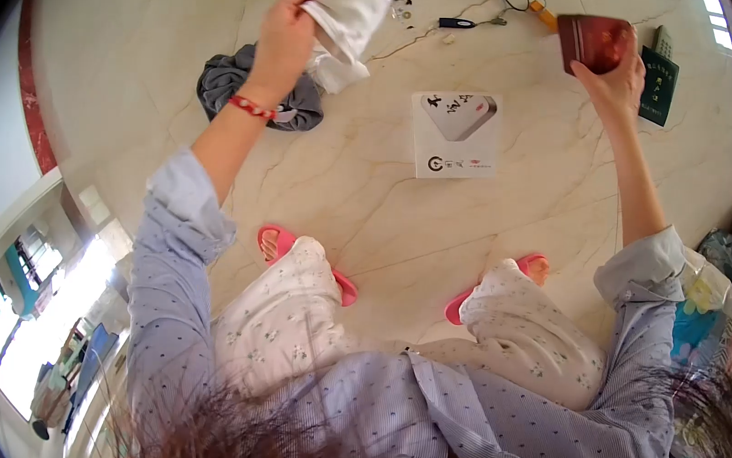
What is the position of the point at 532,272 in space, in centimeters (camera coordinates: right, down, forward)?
(32.5, 8.2, 47.9)

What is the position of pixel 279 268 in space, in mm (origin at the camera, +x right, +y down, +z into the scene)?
(-112, 50, 352)

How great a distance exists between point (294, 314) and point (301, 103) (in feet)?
0.964

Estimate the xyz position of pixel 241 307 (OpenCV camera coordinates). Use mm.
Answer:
(-129, 79, 262)

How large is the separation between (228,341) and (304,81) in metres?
0.355

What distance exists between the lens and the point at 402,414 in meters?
0.178

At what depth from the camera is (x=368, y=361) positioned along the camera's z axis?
0.810 feet

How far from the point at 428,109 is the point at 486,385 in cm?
33.2

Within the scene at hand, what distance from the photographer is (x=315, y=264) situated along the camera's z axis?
0.466m

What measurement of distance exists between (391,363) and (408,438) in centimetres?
8.7

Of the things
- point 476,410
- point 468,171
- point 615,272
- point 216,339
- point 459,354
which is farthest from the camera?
point 468,171

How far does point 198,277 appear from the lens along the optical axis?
0.236m

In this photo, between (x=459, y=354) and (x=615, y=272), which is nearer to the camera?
(x=615, y=272)

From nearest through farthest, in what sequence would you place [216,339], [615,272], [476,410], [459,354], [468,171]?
[476,410] → [216,339] → [615,272] → [459,354] → [468,171]

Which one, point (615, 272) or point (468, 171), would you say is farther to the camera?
point (468, 171)

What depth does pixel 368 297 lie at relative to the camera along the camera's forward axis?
64.6cm

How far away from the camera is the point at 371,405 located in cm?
18.7

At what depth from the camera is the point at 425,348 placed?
43.9 centimetres

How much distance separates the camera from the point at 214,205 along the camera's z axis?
0.235m

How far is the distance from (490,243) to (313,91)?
1.353ft

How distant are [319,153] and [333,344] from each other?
0.312 meters

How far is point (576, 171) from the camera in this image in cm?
38.5

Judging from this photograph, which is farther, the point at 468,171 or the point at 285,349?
the point at 468,171
